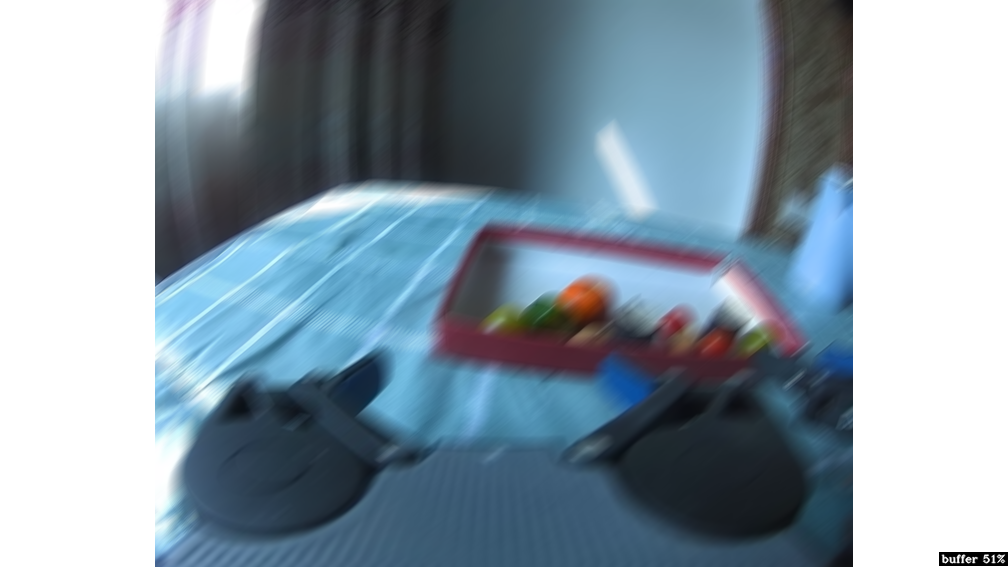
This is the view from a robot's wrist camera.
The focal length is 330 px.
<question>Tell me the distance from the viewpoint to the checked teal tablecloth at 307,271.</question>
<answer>306 mm</answer>
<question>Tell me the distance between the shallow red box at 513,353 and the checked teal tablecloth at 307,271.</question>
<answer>240 mm</answer>
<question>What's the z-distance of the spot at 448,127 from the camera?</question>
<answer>1246 mm</answer>
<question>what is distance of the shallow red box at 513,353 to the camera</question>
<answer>205 mm</answer>
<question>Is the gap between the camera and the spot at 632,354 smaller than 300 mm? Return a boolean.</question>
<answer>true</answer>
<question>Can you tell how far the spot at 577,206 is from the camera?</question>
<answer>630 mm</answer>
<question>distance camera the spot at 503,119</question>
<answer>1158 mm</answer>
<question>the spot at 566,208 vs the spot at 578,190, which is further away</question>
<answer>the spot at 578,190</answer>
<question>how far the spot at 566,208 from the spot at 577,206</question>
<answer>39 mm</answer>
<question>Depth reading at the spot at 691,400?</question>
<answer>82 mm</answer>
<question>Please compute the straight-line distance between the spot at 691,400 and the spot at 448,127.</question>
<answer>1363 mm</answer>
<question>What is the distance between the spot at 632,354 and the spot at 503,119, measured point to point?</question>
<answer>1171 mm</answer>
